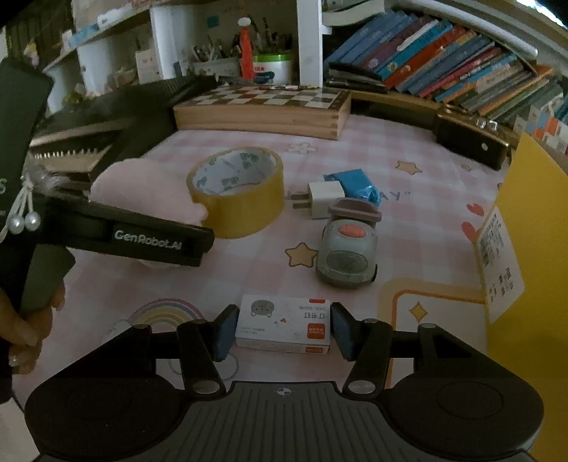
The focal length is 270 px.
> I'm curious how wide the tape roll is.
It's about 6.8 cm across.
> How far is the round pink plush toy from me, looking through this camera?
Roughly 16.2 cm from the viewpoint.
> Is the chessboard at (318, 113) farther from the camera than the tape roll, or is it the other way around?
The chessboard is further away.
